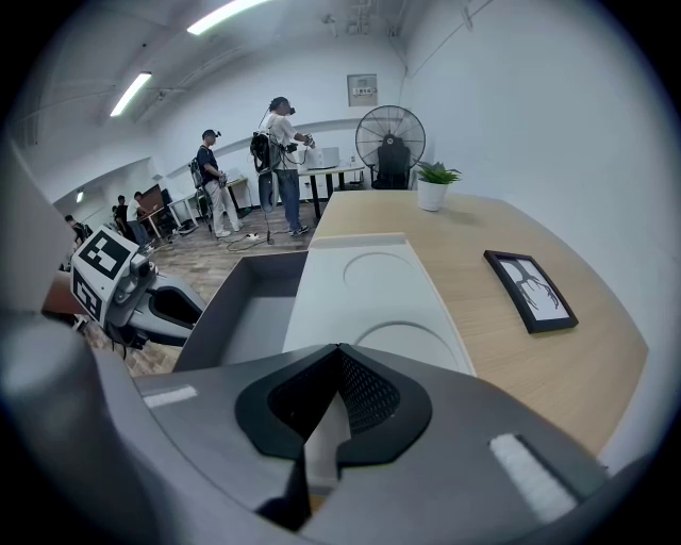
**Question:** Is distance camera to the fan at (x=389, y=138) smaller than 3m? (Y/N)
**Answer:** Y

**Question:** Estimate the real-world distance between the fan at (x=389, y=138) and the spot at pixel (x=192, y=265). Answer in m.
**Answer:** 3.288

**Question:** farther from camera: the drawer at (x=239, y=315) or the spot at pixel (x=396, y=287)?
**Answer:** drawer at (x=239, y=315)

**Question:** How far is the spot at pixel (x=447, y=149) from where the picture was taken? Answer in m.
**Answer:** 1.186

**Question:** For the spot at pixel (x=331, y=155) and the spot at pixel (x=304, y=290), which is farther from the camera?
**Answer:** spot at pixel (x=331, y=155)

